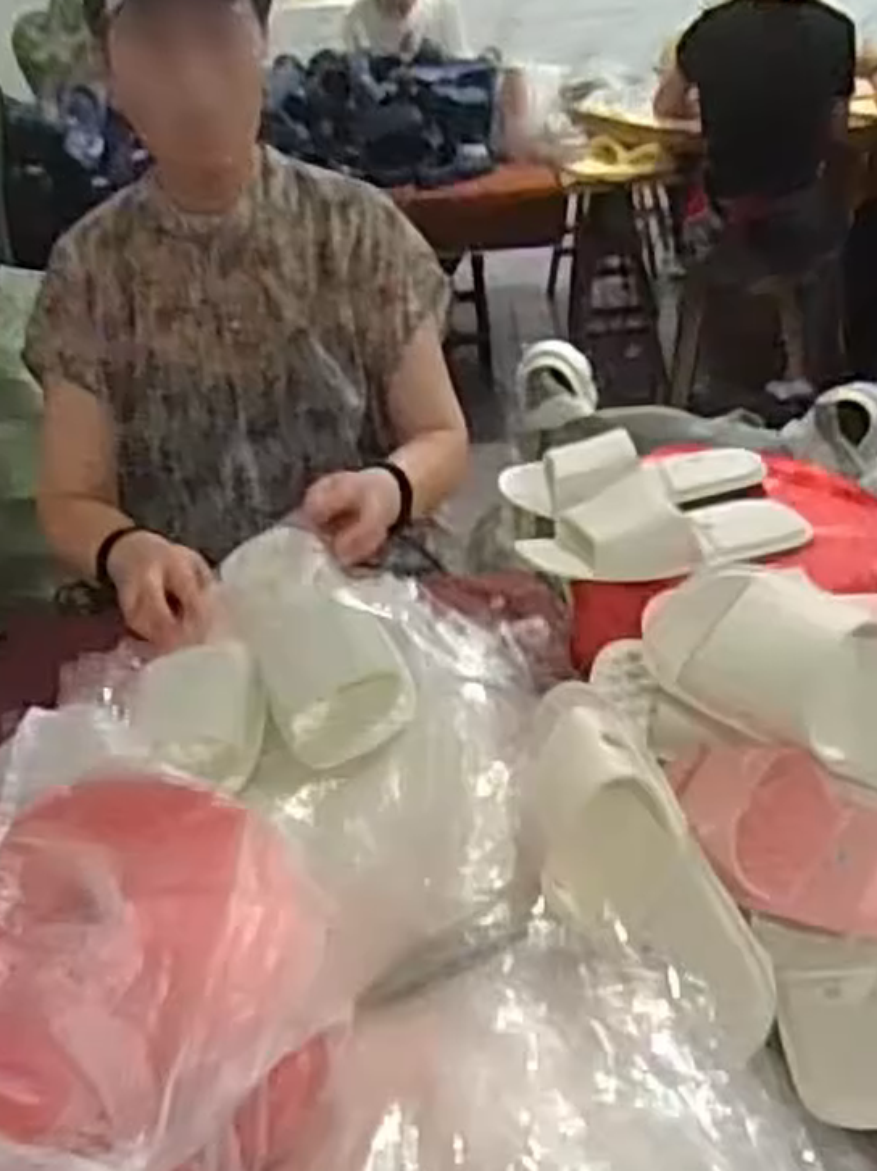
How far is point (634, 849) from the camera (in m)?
0.708
